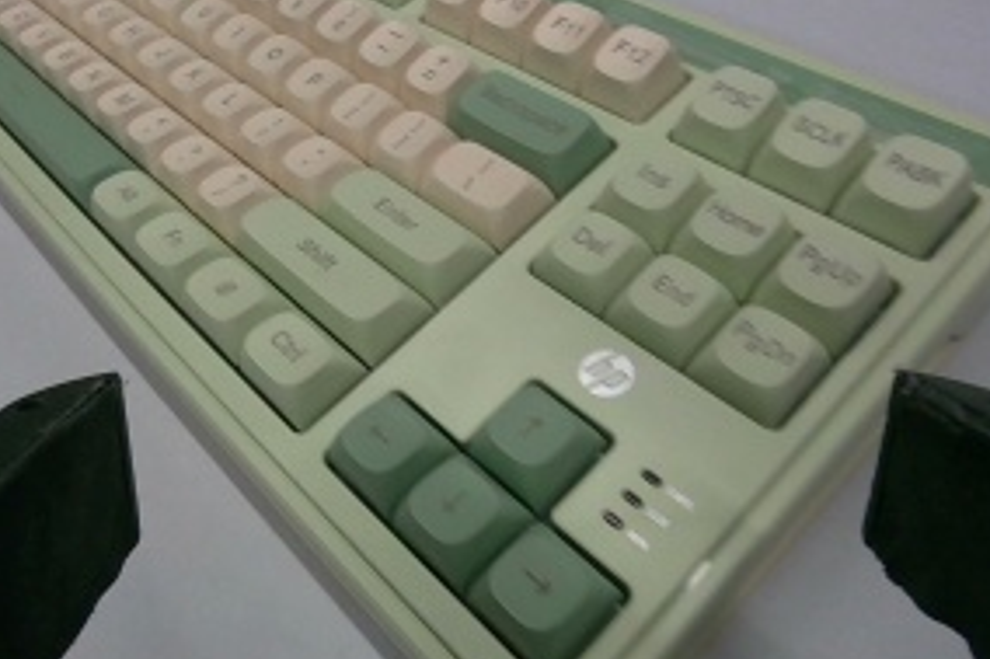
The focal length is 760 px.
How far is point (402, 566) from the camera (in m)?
0.125
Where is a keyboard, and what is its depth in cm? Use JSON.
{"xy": [524, 249], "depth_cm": 15.9}
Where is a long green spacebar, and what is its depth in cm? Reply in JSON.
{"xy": [57, 134], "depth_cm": 20.9}
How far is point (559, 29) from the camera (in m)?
0.181
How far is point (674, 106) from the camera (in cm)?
17.2
